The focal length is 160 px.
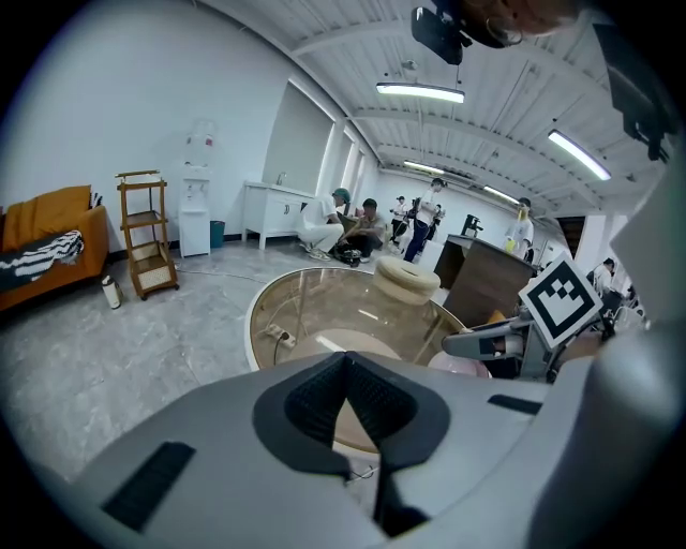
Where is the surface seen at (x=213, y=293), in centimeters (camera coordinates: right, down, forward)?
(-83.9, 12.5, 89.8)

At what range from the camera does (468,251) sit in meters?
0.779

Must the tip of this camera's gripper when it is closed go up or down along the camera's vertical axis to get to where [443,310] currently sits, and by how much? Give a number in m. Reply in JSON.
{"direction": "down", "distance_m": 0.075}

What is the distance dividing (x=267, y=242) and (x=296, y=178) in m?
1.267

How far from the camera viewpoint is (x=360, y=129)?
2.919 m

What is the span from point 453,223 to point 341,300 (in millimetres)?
5162

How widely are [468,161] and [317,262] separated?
4406 millimetres

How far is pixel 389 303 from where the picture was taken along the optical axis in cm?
59.7

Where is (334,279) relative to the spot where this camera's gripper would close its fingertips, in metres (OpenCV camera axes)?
(-0.034, -0.034, 0.501)

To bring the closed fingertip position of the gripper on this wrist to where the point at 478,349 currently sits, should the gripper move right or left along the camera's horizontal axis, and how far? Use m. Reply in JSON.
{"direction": "right", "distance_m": 0.149}

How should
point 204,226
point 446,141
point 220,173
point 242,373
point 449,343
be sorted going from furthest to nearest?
point 446,141 > point 220,173 > point 204,226 > point 242,373 > point 449,343

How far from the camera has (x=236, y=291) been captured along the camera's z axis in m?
0.993

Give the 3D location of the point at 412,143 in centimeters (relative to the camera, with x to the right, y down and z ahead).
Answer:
(174.5, -326.5, 318.4)

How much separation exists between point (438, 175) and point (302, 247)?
4.605 metres

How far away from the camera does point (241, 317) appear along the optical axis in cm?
79.6

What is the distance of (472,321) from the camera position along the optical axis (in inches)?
33.09

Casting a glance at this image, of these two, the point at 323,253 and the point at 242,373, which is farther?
the point at 323,253

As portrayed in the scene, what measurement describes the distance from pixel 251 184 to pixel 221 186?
351mm

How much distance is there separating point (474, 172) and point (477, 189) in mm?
1049

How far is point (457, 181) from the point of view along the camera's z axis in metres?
3.756

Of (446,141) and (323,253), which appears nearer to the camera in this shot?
(323,253)

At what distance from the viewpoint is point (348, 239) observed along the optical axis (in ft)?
8.533

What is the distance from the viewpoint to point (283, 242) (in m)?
2.300

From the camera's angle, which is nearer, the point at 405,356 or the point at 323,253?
the point at 405,356

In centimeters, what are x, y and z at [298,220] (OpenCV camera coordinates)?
(-52.7, -65.7, 187.8)

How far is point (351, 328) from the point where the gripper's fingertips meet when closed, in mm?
578

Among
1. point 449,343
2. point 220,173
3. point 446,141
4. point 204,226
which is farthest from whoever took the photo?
point 446,141
